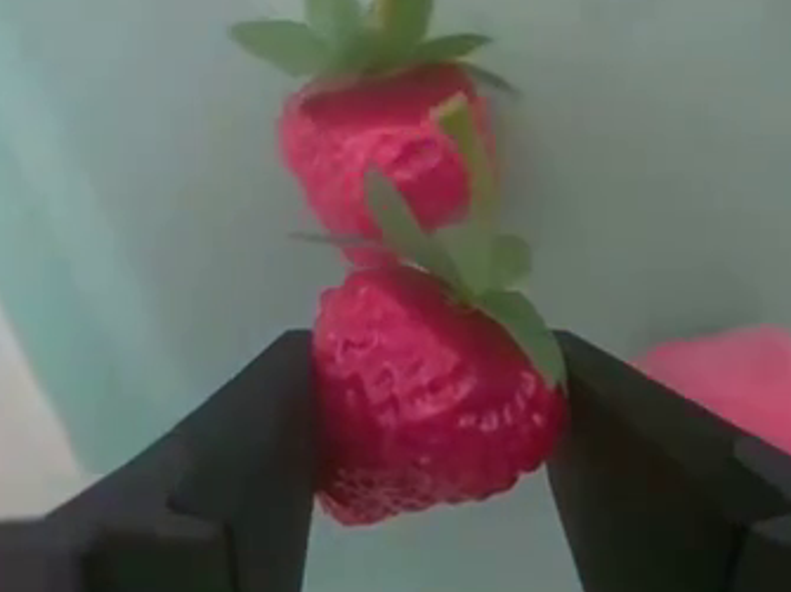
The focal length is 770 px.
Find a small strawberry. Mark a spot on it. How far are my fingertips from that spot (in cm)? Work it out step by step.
Where the fingertips would meet: at (416, 388), depth ≈ 10.9 cm
Small strawberry: at (435, 352), depth ≈ 8.8 cm
Forward = object depth - fingertip depth = 8.8 - 10.9 = -2.1 cm
Right of the fingertips ≈ 0.0 cm
Down from the fingertips ≈ -0.8 cm
Total distance = √(forward² + right² + down²) = √((-2.1)² + 0.0² + (-0.8)²) = 2.2 cm
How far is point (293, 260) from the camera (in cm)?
14.3
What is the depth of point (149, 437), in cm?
15.3
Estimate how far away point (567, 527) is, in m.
0.095
